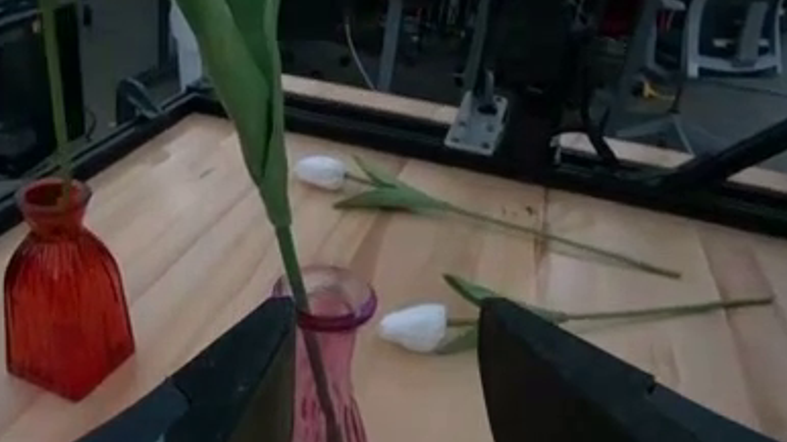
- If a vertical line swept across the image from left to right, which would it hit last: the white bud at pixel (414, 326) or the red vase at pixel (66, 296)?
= the white bud
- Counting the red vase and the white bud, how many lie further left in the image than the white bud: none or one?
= one
